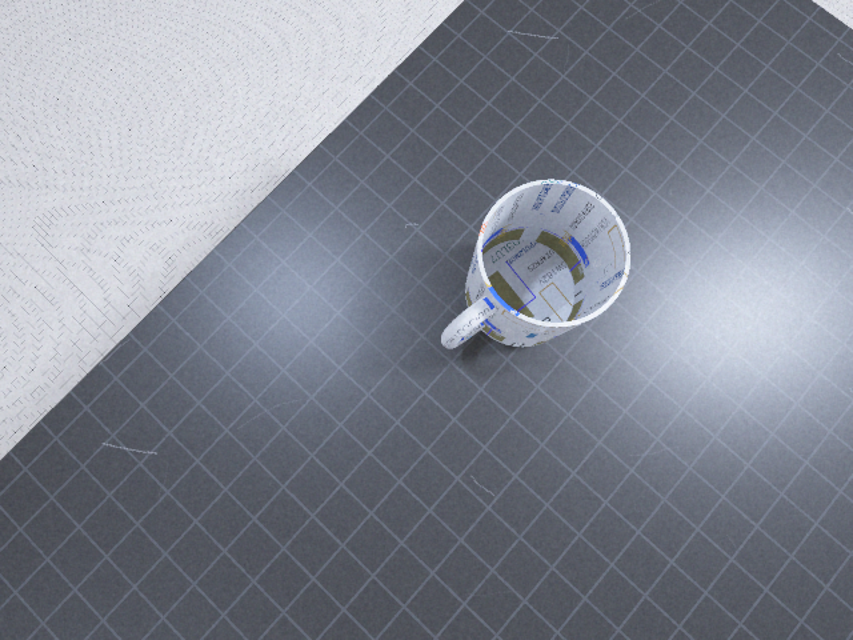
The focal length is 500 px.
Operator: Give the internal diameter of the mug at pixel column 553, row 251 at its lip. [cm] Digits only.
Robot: 7
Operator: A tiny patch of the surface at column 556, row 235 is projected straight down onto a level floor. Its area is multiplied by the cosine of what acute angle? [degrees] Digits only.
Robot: 90
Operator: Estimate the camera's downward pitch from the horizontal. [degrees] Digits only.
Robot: 81
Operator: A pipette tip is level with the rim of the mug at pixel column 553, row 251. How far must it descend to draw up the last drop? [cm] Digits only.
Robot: 9
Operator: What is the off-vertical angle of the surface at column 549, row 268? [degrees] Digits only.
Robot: 90
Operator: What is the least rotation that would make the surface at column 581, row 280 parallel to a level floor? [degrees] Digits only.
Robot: 90
